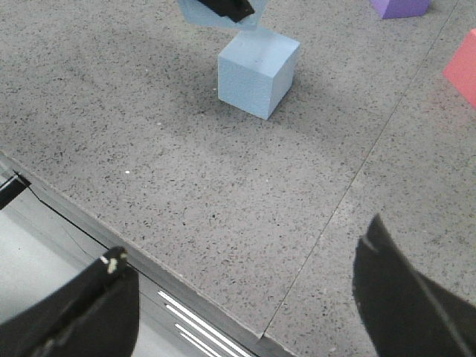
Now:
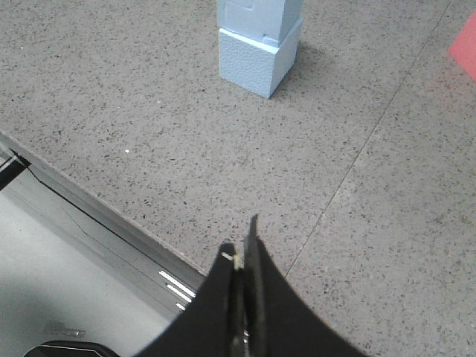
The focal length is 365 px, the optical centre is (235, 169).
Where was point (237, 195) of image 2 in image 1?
[236, 216]
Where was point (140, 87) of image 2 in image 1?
[141, 109]
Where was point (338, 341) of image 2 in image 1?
on the gripper
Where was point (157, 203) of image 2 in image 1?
[156, 224]
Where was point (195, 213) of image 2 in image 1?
[194, 234]
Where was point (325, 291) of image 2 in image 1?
[324, 314]
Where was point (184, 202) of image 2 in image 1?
[183, 223]
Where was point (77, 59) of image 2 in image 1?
[80, 82]
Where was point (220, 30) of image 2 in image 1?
[219, 55]
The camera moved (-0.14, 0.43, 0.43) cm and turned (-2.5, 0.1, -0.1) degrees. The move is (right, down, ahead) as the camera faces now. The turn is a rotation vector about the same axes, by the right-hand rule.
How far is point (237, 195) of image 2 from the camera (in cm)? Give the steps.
In image 1: (236, 216)
Lens distortion: small
Corrected for the turn = (236, 216) rotated by (2.5, -0.1, 0.1) degrees = (235, 200)
Disparity in y = 200 − 195 = 5 px, too small to triangulate
Depth by eye ≈ 31.7 cm
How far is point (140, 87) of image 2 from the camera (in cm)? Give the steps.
In image 1: (141, 109)
Lens distortion: small
Corrected for the turn = (141, 109) rotated by (2.5, -0.1, 0.1) degrees = (140, 92)
Disparity in y = 92 − 87 = 5 px, too small to triangulate
Depth by eye ≈ 37.5 cm
